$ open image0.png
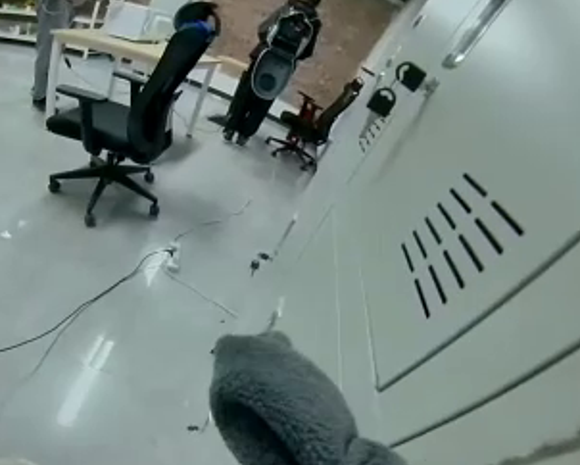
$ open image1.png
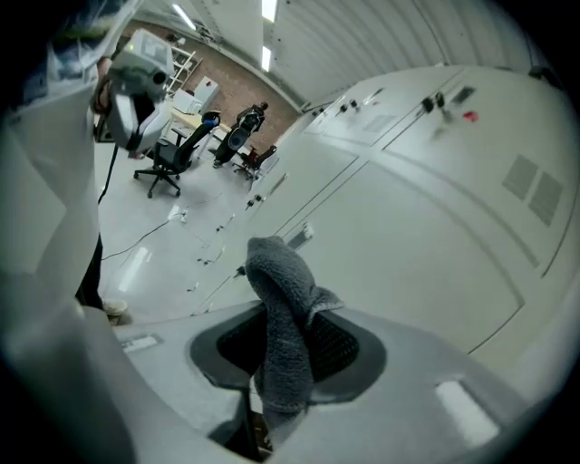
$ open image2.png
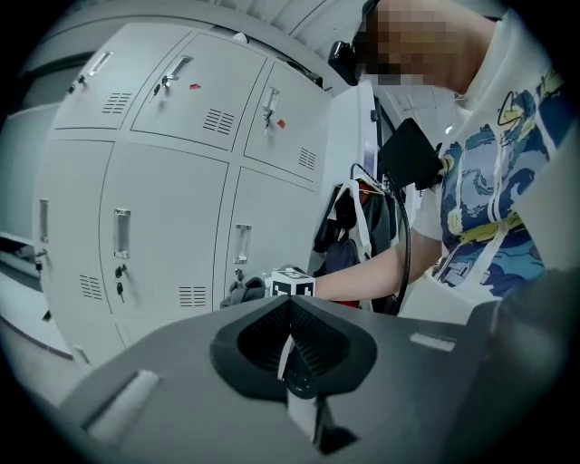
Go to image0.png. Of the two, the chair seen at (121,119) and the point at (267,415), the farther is the chair seen at (121,119).
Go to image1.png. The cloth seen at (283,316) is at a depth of 83 mm.
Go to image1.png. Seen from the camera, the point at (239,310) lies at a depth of 77 mm.
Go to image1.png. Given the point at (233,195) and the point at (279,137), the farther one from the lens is the point at (279,137).
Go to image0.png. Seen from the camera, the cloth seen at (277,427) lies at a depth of 75 mm.
